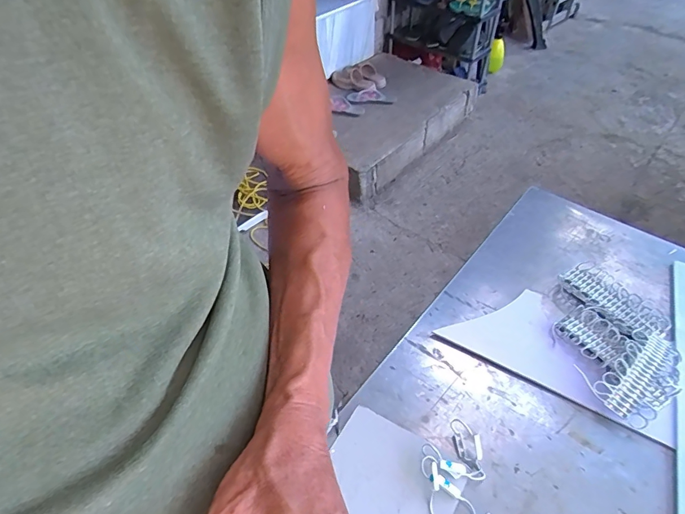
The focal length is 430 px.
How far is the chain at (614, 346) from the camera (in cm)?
55.0
